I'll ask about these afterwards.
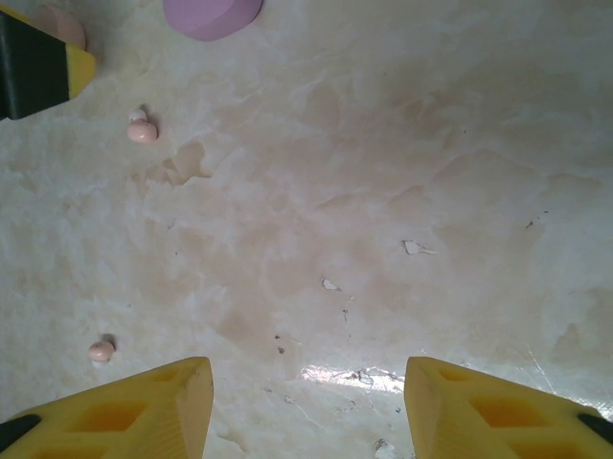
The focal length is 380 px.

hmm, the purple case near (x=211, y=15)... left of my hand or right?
Left
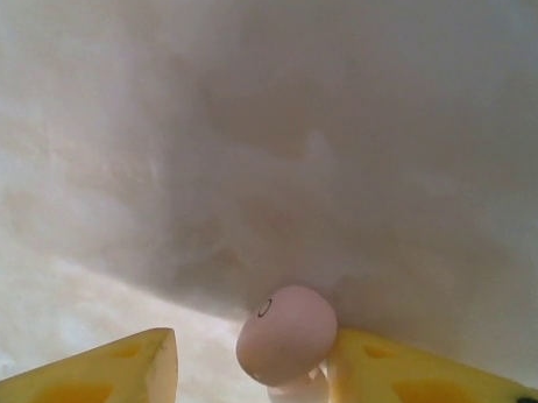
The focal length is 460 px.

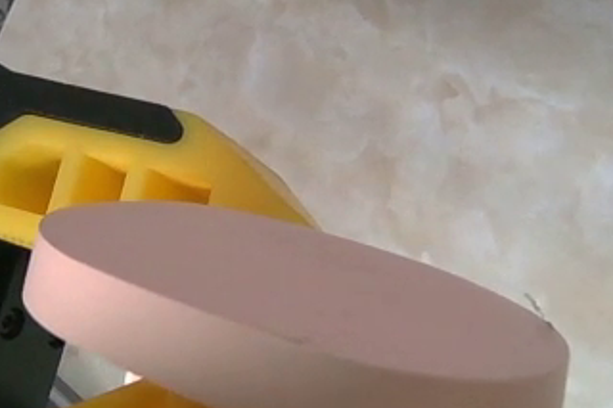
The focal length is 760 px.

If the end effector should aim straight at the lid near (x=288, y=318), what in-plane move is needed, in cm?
0.1 centimeters to the right, 2.8 centimeters up
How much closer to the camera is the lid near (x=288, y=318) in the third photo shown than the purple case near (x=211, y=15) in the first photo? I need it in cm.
14.0 centimeters
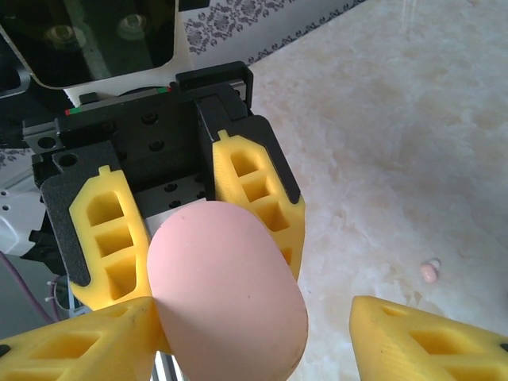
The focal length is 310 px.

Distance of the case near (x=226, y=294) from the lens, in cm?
Roughly 8.6 centimeters
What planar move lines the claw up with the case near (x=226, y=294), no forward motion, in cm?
0.8 centimeters to the left, 1.0 centimeters up
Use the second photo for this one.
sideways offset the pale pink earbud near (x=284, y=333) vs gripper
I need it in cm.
0.6 centimeters to the right
